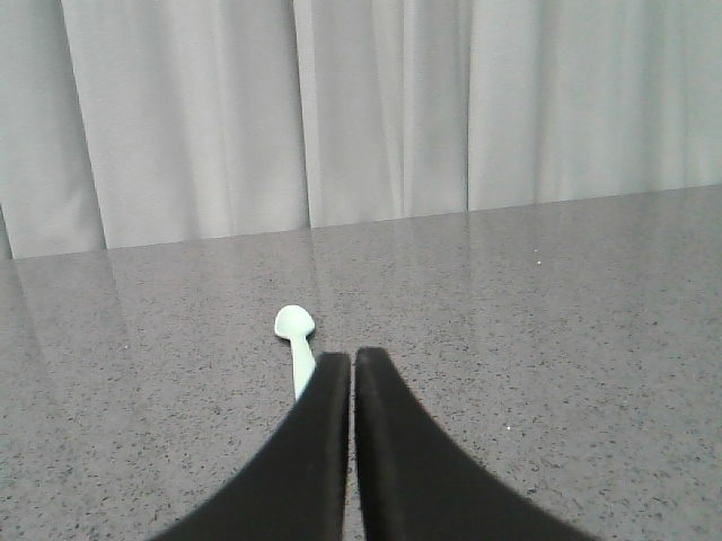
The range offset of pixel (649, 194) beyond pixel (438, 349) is 39.9 cm.
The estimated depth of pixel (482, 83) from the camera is 75.9 cm.
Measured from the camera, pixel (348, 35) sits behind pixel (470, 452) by 42.3 cm.
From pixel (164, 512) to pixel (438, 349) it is 21.8 cm.
